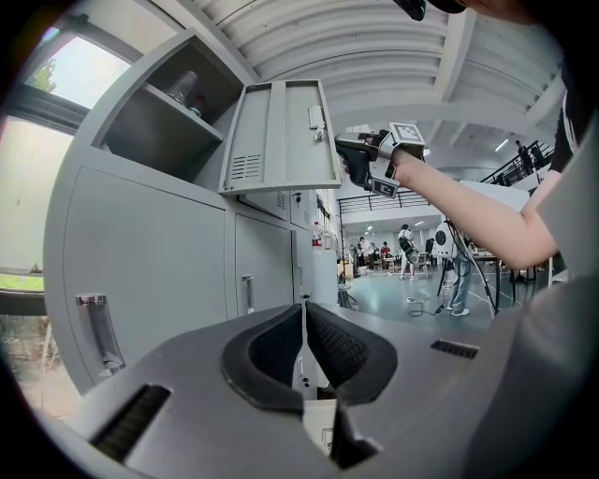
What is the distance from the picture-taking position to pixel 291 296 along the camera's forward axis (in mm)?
537

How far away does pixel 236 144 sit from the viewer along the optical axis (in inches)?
11.93

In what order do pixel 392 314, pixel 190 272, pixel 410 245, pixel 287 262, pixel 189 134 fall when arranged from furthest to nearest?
pixel 410 245, pixel 392 314, pixel 287 262, pixel 189 134, pixel 190 272

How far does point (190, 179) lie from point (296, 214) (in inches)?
17.45

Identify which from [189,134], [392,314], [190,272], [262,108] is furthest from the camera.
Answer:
[392,314]

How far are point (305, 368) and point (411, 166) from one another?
0.92 meters

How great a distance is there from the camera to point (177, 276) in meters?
0.18

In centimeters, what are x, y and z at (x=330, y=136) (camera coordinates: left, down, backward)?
(-7.1, -23.4, -28.3)

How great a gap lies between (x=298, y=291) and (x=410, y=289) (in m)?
3.38

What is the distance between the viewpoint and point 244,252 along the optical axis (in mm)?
329

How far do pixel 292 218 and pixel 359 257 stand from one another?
15.338 ft

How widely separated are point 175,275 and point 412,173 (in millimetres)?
458

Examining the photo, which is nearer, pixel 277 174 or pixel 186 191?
pixel 186 191

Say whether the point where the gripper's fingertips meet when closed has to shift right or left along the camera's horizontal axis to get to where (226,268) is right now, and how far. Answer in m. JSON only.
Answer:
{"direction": "left", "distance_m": 0.161}

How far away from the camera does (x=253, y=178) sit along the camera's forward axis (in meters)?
0.28

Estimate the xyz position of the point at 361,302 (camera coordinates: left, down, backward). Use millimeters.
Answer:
(-1146, 1227, -2370)

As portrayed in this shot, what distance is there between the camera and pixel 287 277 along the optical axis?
0.52 metres

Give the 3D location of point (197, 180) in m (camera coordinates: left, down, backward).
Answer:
(0.302, -0.169, -0.349)

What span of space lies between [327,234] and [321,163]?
3.150ft

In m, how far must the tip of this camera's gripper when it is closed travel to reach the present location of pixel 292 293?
0.47

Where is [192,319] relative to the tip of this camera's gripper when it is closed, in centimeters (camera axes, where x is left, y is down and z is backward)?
(19.0, 8.7, -7.5)

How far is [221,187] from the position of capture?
27.1cm

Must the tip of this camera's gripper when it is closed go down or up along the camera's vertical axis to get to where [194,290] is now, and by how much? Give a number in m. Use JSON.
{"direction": "down", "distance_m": 0.038}

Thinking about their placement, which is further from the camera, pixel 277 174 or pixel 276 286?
pixel 276 286

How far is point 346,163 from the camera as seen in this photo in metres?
0.31

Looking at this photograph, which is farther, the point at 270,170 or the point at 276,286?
the point at 276,286

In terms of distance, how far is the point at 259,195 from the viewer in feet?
1.22
